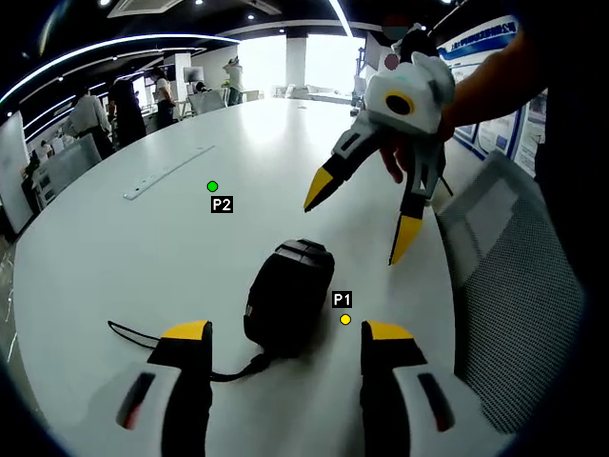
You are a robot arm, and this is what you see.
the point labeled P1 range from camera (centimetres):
17.8
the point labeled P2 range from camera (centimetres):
34.6
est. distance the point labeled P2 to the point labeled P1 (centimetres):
31.7
